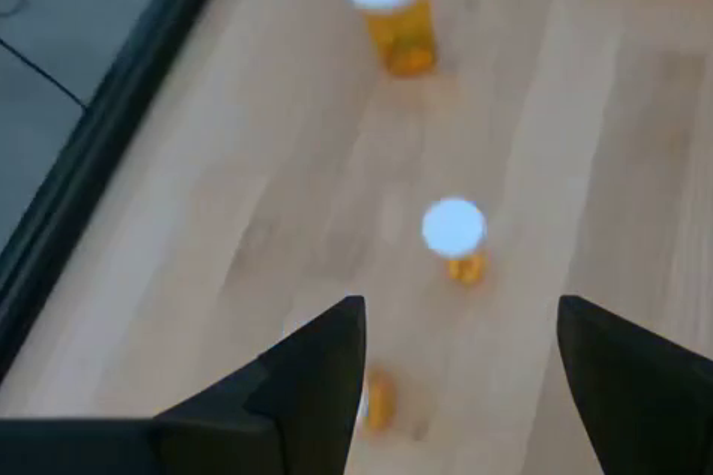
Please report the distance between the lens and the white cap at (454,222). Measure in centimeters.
20.3 centimeters.
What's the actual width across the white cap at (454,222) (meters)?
0.026 meters.
